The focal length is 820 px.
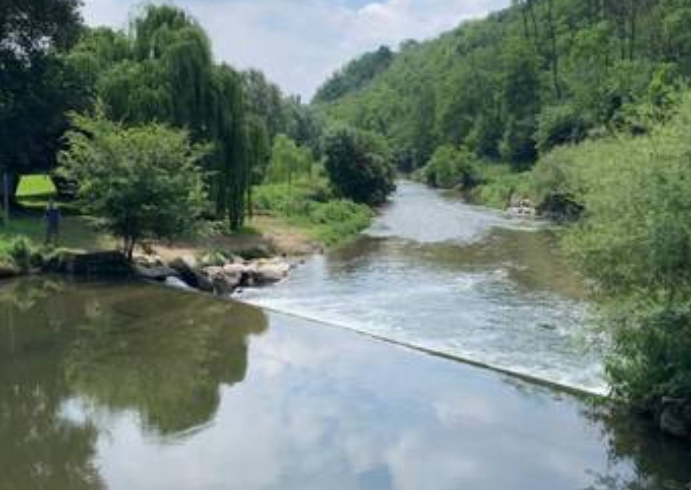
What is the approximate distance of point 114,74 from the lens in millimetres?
32053

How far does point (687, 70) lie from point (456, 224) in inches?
972

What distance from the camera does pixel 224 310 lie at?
75.5 ft

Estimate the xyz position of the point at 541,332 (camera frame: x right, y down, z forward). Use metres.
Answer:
(4.70, 2.10, 19.38)

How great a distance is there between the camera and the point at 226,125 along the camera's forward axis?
32.5 m

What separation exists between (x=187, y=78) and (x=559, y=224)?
75.3 ft

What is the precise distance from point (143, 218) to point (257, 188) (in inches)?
787

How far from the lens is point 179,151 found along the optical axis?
27.6 meters

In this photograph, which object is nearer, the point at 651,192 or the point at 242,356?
the point at 651,192

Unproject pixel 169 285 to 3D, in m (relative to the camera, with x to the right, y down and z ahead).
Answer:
(-5.48, 1.28, 26.57)

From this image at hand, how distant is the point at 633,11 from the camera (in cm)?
7351

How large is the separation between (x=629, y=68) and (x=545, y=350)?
2105 inches

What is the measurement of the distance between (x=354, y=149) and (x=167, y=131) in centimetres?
2511

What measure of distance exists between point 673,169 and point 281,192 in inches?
1449

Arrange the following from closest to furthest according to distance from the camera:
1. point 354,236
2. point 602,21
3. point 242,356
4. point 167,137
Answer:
point 242,356
point 167,137
point 354,236
point 602,21

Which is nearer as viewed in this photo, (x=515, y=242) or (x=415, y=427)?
(x=415, y=427)

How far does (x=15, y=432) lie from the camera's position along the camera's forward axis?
1355cm

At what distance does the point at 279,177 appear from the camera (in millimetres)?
50967

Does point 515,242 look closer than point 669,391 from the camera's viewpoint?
No

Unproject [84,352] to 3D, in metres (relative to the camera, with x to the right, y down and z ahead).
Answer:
(-5.58, 2.33, 18.36)

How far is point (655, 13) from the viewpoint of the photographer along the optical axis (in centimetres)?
6853

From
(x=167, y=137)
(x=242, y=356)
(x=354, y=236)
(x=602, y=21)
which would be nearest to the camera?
(x=242, y=356)

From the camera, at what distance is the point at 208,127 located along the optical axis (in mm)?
32013
